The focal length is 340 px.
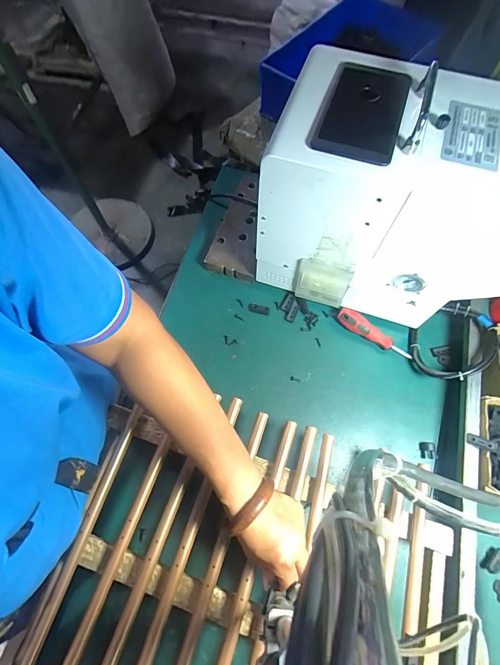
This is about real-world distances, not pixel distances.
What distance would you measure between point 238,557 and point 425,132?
22.81 inches

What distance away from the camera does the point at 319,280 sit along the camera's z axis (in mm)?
558

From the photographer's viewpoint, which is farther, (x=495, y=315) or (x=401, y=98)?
(x=495, y=315)

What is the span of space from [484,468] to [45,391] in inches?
21.96

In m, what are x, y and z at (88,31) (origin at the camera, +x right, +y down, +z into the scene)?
(-0.866, -1.609, 1.828)

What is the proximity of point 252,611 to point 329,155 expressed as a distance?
54.7cm

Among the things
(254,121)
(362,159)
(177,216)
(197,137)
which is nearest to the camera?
(362,159)

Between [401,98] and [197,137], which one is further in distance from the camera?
[197,137]

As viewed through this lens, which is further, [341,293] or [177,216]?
[177,216]

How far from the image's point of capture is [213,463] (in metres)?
0.36

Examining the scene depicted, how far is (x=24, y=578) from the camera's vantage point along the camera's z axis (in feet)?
1.09

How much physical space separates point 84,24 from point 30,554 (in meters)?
2.44

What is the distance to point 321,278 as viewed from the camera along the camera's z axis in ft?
1.81

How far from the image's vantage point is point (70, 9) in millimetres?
1754

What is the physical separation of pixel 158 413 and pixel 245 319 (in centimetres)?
29.7

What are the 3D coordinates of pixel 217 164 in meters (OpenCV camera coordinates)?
(-0.184, -0.935, 1.897)

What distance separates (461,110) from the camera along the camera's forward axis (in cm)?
40.6

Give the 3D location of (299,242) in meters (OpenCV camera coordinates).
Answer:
(0.072, -0.131, 0.497)

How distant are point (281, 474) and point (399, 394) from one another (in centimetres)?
24.7

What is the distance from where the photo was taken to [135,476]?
0.52 metres

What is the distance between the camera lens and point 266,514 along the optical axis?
36.8 cm

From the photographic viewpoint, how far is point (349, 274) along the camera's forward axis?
0.52 meters

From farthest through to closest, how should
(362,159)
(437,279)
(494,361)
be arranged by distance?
(494,361) > (437,279) > (362,159)
